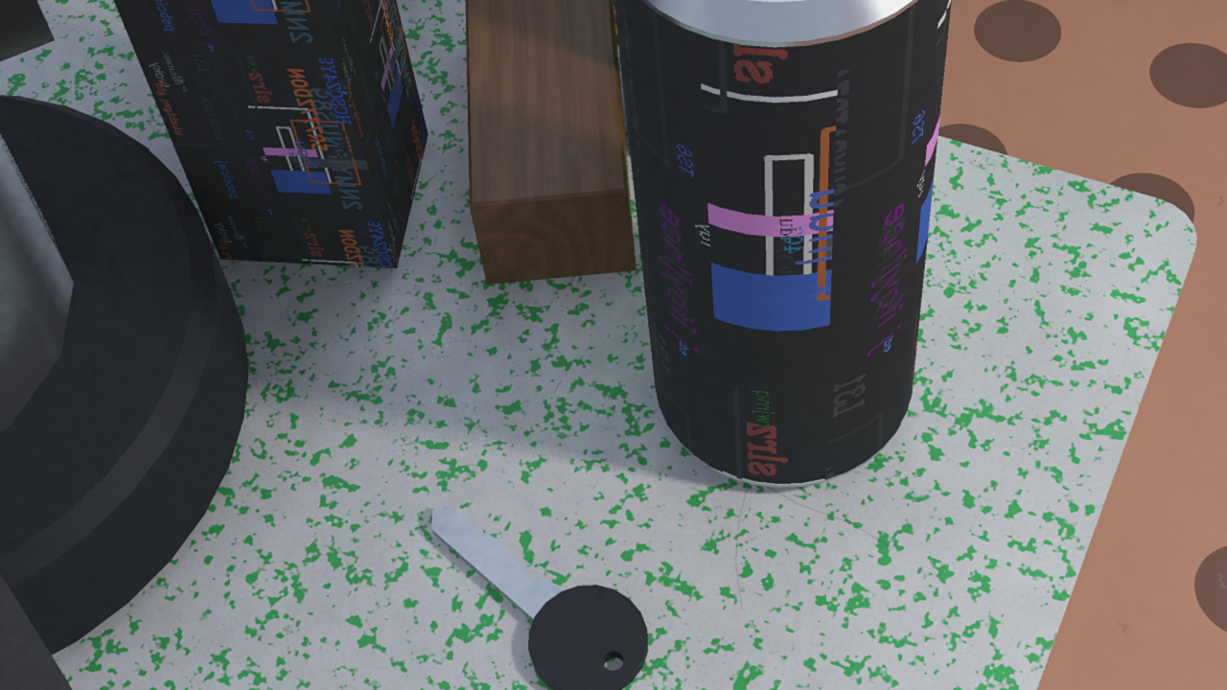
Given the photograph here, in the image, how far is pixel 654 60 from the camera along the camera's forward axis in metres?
0.283

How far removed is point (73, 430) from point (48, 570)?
2.7 centimetres

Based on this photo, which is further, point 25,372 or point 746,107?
point 25,372

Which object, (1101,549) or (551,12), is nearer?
(1101,549)

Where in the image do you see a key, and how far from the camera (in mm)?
(556, 614), 359 mm

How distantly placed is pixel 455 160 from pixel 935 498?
138 millimetres

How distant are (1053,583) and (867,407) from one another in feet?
0.163

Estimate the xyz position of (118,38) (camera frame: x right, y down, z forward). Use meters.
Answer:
(-0.123, -0.076, 0.462)

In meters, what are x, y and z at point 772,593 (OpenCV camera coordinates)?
(0.031, 0.048, 0.361)

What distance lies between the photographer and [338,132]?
376 millimetres

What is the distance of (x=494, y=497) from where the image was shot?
0.378 m

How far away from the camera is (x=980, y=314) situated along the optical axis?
1.295 ft

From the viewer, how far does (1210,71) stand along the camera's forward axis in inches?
17.01

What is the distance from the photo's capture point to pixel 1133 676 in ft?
1.145

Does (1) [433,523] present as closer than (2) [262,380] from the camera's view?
Yes

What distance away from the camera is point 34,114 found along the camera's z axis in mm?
401

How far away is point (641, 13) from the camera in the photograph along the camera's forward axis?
27.7cm

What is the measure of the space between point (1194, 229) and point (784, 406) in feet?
0.390
